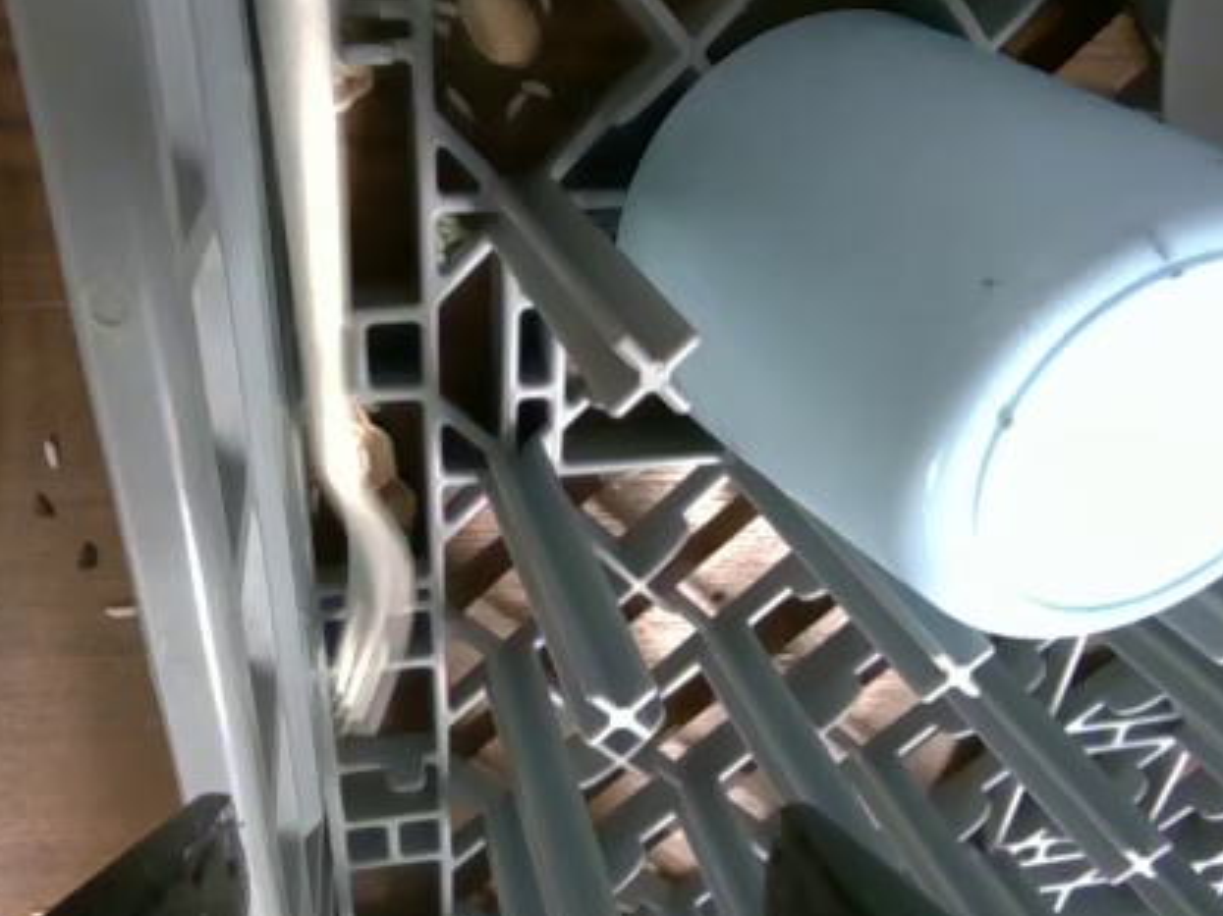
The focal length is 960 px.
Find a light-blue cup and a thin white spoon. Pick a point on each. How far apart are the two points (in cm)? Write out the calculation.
Light-blue cup: pixel (1003, 322), depth ~ 10.3 cm
Thin white spoon: pixel (340, 413), depth ~ 19.1 cm
Difference across the image ~ 8.5 cm
Depth difference = 19.1 - 10.3 = 8.8 cm
Straight-line distance = sqrt(difference across the image**2 + depth difference**2) = sqrt(8.5**2 + 8.8**2) = 12.2 cm
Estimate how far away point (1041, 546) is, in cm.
11.6
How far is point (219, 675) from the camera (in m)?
0.112
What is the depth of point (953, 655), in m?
0.143
